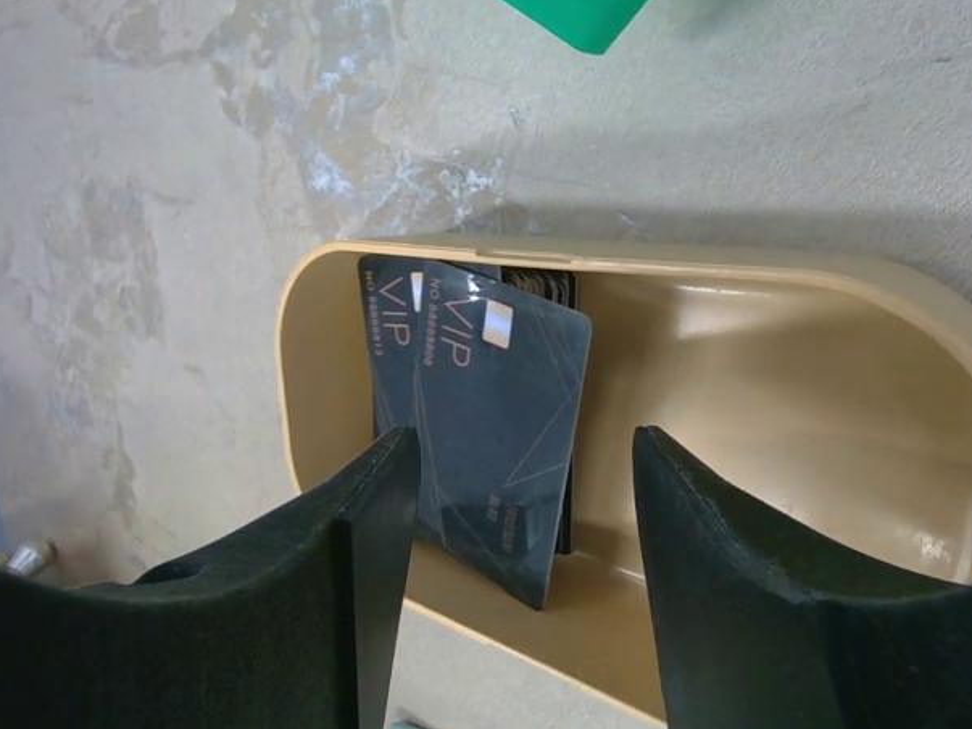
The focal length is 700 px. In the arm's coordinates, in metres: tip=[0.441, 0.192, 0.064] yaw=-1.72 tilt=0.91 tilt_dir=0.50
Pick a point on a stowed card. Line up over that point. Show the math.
Stowed card: at (502, 339)
Where the gripper would land: (582, 416)
Gap right in the picture: about -0.023 m
Gap up in the picture: about 0.017 m
Picture right, in the arm's axes = (cos(yaw), sin(yaw)) = (cos(-1.72), sin(-1.72)) = (-0.149, -0.989)
Picture up, in the arm's axes = (-sin(yaw), cos(yaw)) = (0.989, -0.149)
Move = gap right * picture right + gap up * picture up = -0.023 * (-0.149, -0.989) + 0.017 * (0.989, -0.149) = (0.020, 0.020) m
Goal = tip + move = (0.441, 0.192) + (0.020, 0.020) = (0.461, 0.212) m
Distance to move = sqrt(0.020^2 + 0.020^2) = 0.028 m
Lined up before the move (within 0.02 m)? 0.028 >= 0.02, so no
